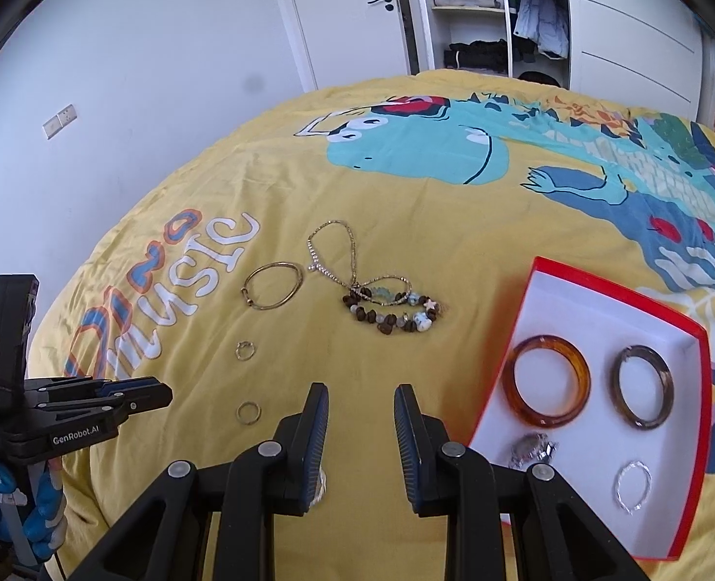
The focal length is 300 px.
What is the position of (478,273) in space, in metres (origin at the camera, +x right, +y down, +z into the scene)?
(0.111, -0.017, 0.262)

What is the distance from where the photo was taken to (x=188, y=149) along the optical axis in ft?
4.528

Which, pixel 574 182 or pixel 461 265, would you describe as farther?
pixel 574 182

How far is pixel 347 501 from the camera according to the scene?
163 millimetres

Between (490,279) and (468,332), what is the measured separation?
0.060 m

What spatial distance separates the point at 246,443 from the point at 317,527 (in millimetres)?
86

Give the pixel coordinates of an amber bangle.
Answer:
(547, 381)

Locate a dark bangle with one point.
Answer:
(644, 386)

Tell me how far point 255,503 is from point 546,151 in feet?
1.870

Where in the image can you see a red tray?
[695,422]

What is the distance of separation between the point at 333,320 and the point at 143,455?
22.9 cm

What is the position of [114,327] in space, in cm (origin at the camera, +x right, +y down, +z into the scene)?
(-33.1, 4.1, 30.8)

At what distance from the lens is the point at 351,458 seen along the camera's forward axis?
18.3 cm

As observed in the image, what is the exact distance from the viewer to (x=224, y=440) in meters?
0.204

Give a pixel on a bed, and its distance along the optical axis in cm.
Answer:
(370, 544), 14.1 cm

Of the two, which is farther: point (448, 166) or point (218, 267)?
point (448, 166)

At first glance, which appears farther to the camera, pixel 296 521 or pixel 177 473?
pixel 296 521

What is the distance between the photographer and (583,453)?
0.476 ft

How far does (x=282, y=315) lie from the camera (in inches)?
11.12

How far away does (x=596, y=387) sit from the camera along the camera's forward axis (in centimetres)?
17.1

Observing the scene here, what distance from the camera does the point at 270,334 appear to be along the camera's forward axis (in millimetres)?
269
